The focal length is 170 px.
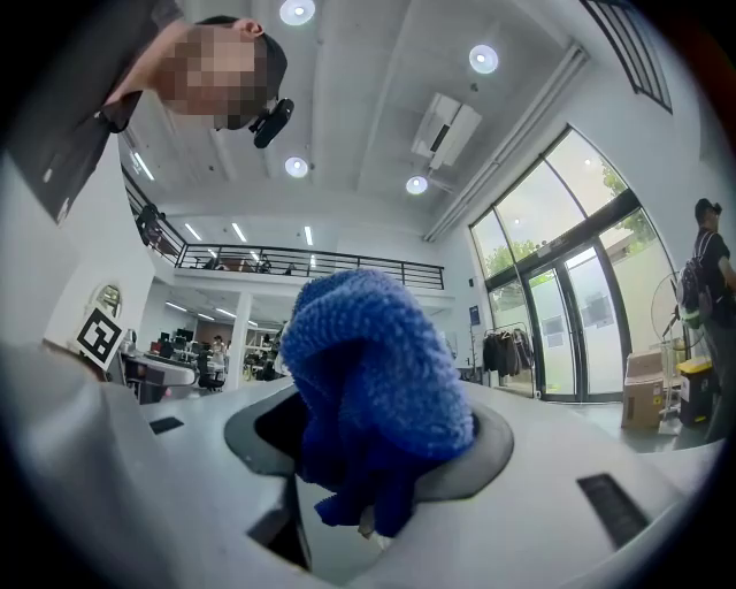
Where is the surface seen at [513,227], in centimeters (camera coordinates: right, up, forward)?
(312.1, 136.1, 296.2)

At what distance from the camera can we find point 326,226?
198.99 inches

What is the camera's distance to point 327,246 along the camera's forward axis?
6.301 meters

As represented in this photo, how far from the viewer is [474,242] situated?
4107 mm

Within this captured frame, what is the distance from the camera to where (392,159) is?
3.950 m

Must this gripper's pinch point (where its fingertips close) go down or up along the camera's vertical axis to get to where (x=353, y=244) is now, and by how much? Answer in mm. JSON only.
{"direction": "up", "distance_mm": 1352}

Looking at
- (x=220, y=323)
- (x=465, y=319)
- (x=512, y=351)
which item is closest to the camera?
(x=512, y=351)

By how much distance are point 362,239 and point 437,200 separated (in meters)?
2.762

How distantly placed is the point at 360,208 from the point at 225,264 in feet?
13.392

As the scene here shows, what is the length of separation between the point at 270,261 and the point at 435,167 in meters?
4.614

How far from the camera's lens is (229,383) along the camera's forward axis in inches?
109.40

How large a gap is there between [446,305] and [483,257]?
156.6 centimetres

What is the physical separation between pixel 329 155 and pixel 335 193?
117.1cm

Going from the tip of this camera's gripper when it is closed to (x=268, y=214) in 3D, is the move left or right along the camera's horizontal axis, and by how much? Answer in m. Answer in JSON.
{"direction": "left", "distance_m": 2.906}

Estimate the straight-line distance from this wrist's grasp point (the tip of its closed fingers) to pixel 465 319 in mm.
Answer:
4552

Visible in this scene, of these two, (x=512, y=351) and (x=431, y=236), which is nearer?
(x=512, y=351)

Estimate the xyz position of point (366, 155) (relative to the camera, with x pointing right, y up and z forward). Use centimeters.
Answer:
(-3.9, 347.4, 382.6)

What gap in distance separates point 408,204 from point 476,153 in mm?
2532

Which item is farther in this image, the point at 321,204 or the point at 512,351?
the point at 321,204

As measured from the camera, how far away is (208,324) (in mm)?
6334

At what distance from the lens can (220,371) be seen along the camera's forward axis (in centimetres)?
333.9

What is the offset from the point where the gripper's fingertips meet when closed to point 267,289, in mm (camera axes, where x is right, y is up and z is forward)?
(-2186, 82, 3388)

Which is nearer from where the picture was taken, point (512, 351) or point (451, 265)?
point (512, 351)

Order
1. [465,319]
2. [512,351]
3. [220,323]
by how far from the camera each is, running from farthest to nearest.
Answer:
[220,323] → [465,319] → [512,351]

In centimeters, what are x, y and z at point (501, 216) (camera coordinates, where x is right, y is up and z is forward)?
(310.0, 170.7, 325.6)

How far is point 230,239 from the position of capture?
6023 millimetres

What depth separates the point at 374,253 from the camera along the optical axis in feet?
15.772
